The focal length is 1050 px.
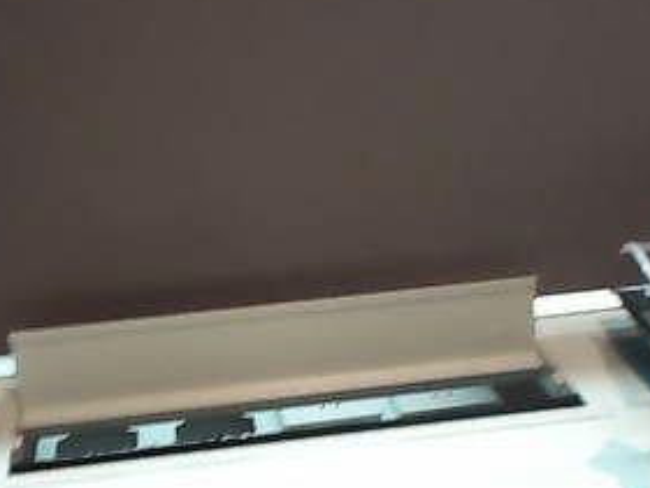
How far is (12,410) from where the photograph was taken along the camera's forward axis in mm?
730

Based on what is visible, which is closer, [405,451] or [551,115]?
[405,451]

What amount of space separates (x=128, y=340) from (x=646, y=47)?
0.413 metres

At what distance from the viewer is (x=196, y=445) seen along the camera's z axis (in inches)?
26.53

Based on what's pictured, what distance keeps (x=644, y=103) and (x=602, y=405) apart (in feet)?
0.730

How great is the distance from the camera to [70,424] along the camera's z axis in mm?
706

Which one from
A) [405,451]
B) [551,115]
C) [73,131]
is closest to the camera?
[405,451]

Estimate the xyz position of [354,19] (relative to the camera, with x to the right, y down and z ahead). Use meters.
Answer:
(0.019, -0.147, 0.713)

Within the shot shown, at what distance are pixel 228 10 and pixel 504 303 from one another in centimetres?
28.2

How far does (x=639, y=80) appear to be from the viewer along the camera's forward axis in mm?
763

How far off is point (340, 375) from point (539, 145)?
0.218 meters

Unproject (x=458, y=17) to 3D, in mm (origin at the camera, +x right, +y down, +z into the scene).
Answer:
(89, -150, 725)

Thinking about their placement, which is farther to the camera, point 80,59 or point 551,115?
point 551,115

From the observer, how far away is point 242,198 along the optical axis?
2.444 ft

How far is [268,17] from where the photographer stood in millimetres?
703

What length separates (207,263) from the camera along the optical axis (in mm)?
759

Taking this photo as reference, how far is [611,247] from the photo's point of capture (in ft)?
2.655

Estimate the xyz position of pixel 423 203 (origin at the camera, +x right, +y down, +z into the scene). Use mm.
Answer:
(71, -29, 770)

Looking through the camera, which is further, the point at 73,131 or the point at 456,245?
the point at 456,245

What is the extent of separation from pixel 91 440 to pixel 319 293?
202 mm

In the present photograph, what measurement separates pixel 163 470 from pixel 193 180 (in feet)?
0.676

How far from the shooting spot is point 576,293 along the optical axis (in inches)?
33.03

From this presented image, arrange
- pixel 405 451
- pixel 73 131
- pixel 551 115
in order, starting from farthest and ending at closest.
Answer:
pixel 551 115
pixel 73 131
pixel 405 451
